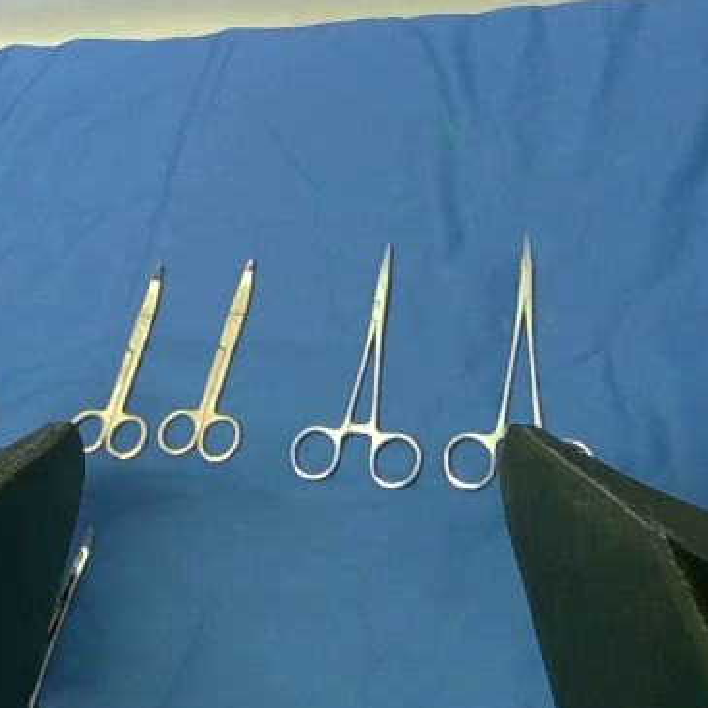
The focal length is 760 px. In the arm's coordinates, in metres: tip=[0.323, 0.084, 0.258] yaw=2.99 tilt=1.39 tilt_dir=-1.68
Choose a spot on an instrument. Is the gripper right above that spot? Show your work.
Instrument: pixel (375, 344)
Going straight down, the gripper lands at: (425, 624)
Gap right in the image ~ -0.016 m
Gap up in the image ~ 0.157 m
Image right, in the arm's axes = (cos(yaw), sin(yaw)) = (cos(2.99), sin(2.99)) = (-0.989, 0.151)
Image up, in the arm's axes = (-sin(yaw), cos(yaw)) = (-0.151, -0.989)
Move = gap right * image right + gap up * image up = -0.016 * (-0.989, 0.151) + 0.157 * (-0.151, -0.989) = (-0.008, -0.158) m
Target = tip + move = (0.323, 0.084) + (-0.008, -0.158) = (0.315, -0.074) m
Length of the move = sqrt((-0.008)**2 + (-0.158)**2) = 0.158 m
Lined up (within 0.02 m)? 0.158 >= 0.02, so no
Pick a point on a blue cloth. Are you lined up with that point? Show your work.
Blue cloth: pixel (695, 151)
Going straight down, the gripper lands at: (425, 624)
Gap right in the image ~ 0.185 m
Gap up in the image ~ 0.261 m
Image right, in the arm's axes = (cos(yaw), sin(yaw)) = (cos(2.99), sin(2.99)) = (-0.989, 0.151)
Image up, in the arm's axes = (-sin(yaw), cos(yaw)) = (-0.151, -0.989)
Move = gap right * image right + gap up * image up = 0.185 * (-0.989, 0.151) + 0.261 * (-0.151, -0.989) = (-0.222, -0.230) m
Target = tip + move = (0.323, 0.084) + (-0.222, -0.230) = (0.101, -0.146) m
Length of the move = sqrt((-0.222)**2 + (-0.230)**2) = 0.320 m
Lined up (within 0.02 m)? 0.320 >= 0.02, so no
